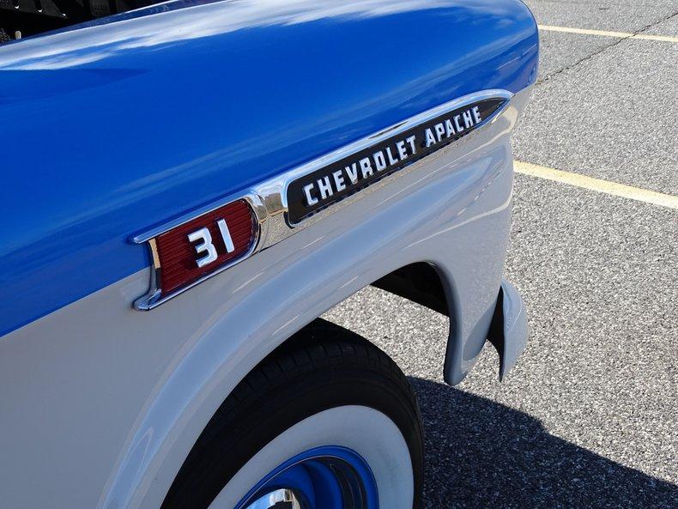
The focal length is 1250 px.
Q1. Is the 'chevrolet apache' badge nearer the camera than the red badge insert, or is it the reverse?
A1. The red badge insert.

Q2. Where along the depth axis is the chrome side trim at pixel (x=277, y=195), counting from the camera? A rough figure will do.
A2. 1.9 metres.

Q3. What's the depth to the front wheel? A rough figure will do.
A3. 2.1 metres.

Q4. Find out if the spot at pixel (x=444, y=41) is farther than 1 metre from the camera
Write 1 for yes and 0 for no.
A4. 1

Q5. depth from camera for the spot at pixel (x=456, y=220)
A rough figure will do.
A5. 2.4 metres.

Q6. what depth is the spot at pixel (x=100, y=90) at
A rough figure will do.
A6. 1.9 metres.

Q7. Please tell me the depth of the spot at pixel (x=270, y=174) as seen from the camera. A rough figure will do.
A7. 1.9 metres.

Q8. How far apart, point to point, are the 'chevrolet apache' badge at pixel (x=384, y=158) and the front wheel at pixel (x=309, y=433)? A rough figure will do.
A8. 0.5 metres.

